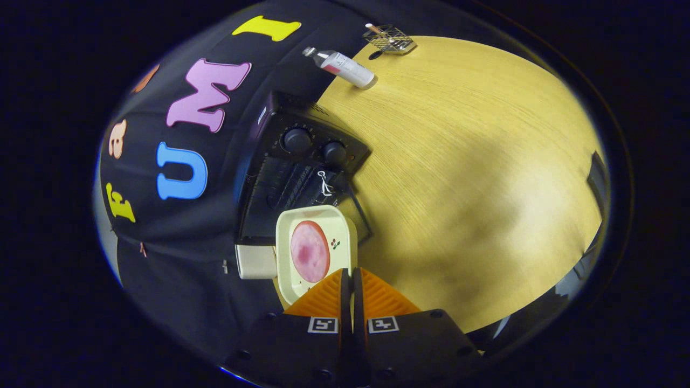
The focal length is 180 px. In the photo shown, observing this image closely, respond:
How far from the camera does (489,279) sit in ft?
0.476

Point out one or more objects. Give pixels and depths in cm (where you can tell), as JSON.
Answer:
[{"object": "cream tray", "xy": [288, 231], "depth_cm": 22.6}, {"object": "black toaster oven", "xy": [294, 161], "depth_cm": 25.1}, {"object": "pink ham slice", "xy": [309, 251]}, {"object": "tabletop", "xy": [474, 188], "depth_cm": 18.0}]

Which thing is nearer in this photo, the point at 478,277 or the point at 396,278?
the point at 478,277

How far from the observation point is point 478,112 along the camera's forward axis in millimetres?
168

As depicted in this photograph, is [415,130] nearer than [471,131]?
No

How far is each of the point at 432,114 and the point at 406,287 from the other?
31.6 cm

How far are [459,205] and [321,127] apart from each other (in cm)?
22.0

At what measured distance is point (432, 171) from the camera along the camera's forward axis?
22.7cm

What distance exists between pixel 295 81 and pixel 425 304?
86.0 cm

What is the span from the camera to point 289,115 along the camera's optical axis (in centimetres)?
19.2

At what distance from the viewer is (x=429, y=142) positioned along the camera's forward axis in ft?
0.762

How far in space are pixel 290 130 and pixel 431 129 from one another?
20.6cm

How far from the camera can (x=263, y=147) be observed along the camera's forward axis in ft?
0.697

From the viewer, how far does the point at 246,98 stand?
0.489 m

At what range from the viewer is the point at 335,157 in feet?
0.853

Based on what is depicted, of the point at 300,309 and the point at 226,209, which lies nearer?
the point at 300,309

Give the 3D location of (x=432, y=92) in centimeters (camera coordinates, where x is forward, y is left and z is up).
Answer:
(22.4, -14.1, 21.5)

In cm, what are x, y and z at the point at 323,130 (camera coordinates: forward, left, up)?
(23.0, 3.7, 11.5)
